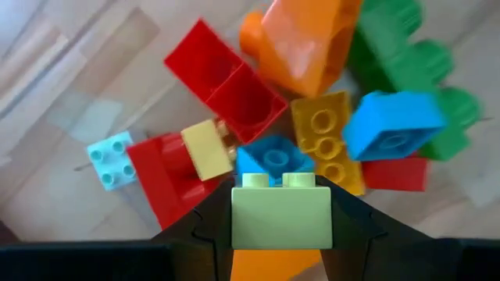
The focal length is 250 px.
Input: what length is the pale green two-stud brick
Output: 3.1 centimeters
Input: how wide the pale green two-stud brick is?
Output: 1.9 centimeters
Input: Camera-to-pale green two-stud brick range?
Output: 7.9 centimeters
